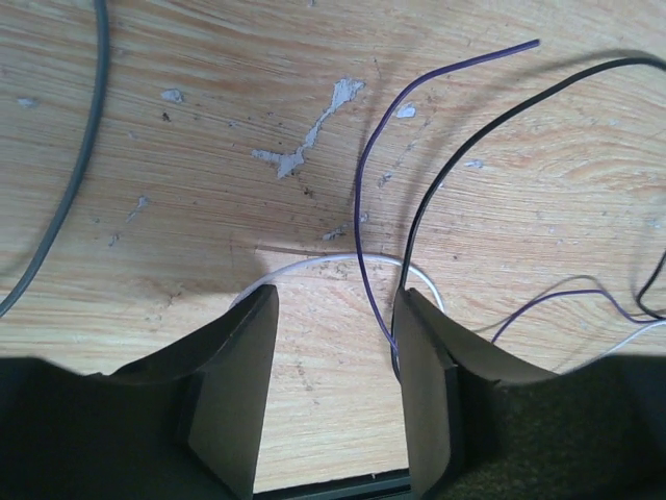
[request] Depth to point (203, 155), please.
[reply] Approximately 12.6 centimeters
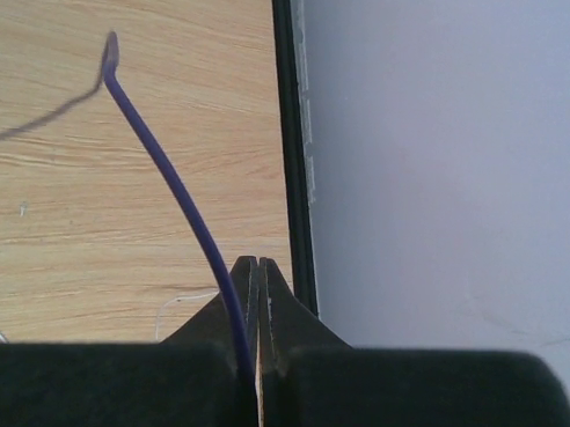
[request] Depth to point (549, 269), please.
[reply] Approximately 34.2 centimeters
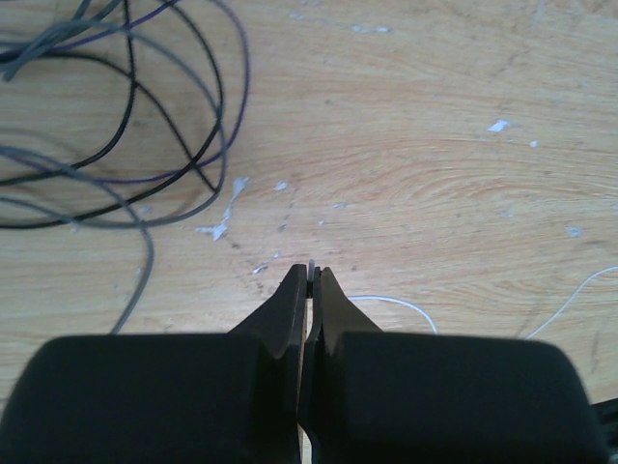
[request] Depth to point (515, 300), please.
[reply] Approximately 29.1 centimeters
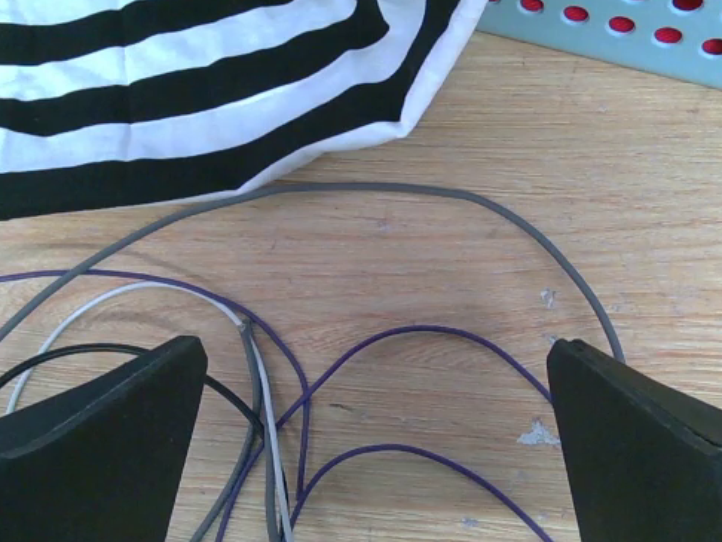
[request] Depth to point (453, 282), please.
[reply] Approximately 18.7 centimeters
